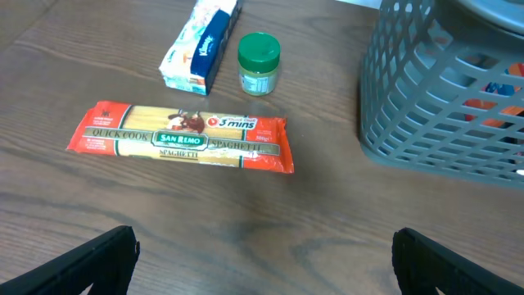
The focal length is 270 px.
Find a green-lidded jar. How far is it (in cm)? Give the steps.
Location: (259, 46)
Edge pixels: (259, 32), (259, 95)
Span in pixels = 95 - 32 = 63 px
Real span ≈ 9.9 cm
Distance = focal length * real span / span in pixels = 270 * 9.9 / 63 = 42.4 cm
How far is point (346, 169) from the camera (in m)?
0.41
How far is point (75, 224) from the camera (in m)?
0.35
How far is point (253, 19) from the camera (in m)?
0.56
